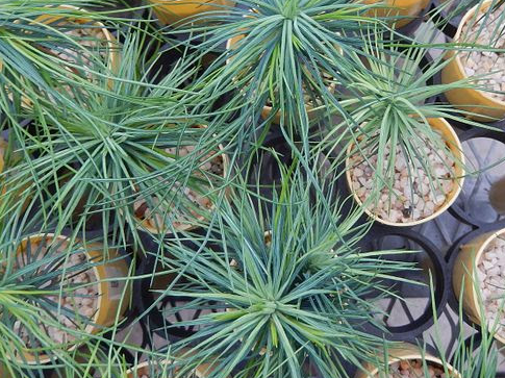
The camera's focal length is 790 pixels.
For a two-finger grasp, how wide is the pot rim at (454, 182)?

For the pot rim at (454, 182), the width is 0.066 m.

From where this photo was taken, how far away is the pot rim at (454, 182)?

From the look of it, the pot rim at (454, 182) is 0.449 m from the camera.

